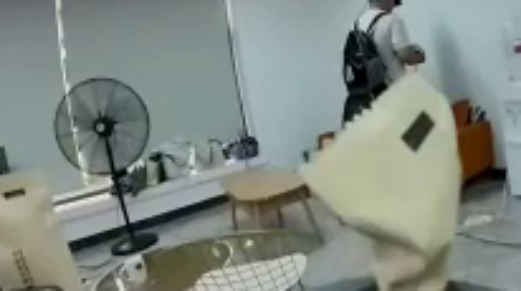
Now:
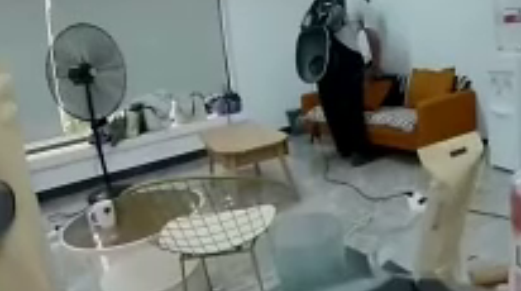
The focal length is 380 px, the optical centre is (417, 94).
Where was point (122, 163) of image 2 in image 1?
[144, 212]
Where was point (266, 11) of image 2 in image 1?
[277, 55]
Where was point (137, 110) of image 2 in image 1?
[157, 159]
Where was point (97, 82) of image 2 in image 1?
[115, 134]
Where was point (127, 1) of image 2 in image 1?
[141, 52]
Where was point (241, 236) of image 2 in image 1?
[276, 288]
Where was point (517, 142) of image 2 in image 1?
out of view
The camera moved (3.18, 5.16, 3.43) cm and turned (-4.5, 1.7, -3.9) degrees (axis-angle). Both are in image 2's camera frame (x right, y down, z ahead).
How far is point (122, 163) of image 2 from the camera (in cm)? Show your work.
In image 1: (144, 212)
Lens distortion: too large to triangulate
Estimated depth ≈ 305.7 cm
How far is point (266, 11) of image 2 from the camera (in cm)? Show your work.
In image 1: (277, 55)
Lens distortion: too large to triangulate
Estimated depth ≈ 428.8 cm
